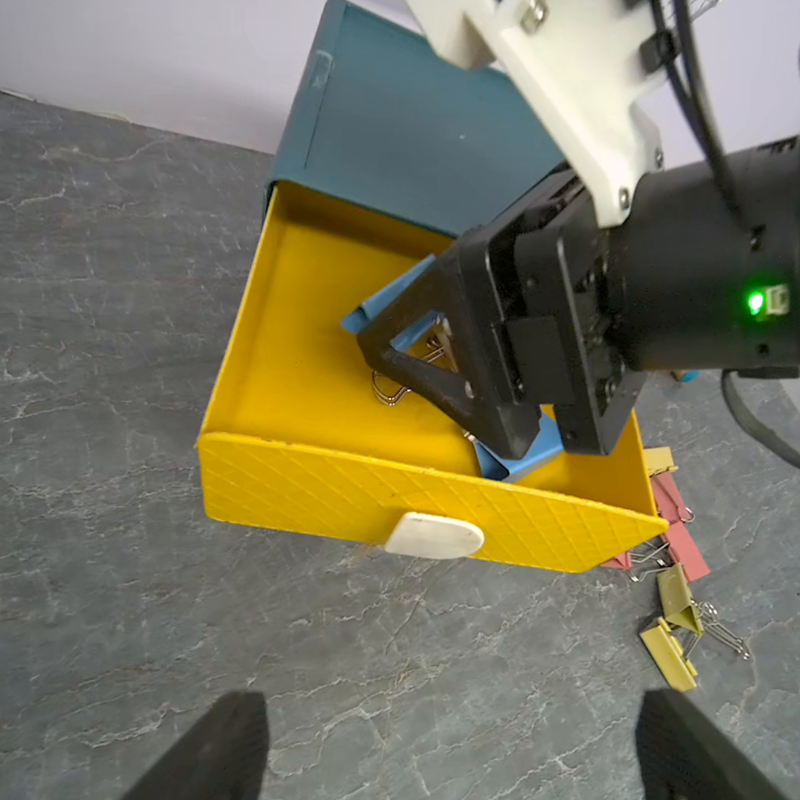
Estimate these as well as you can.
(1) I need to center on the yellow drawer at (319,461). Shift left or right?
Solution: Left.
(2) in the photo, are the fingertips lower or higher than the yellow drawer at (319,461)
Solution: Lower.
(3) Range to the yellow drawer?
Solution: 7 inches.
